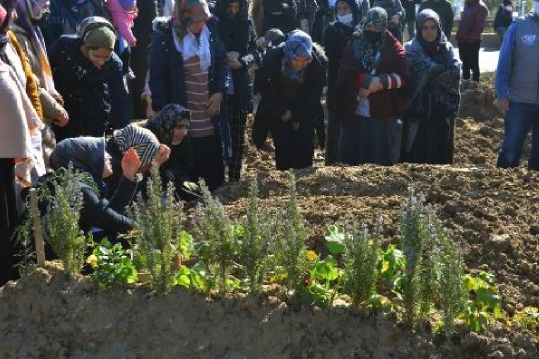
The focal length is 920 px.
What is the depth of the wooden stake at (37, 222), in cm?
395.7
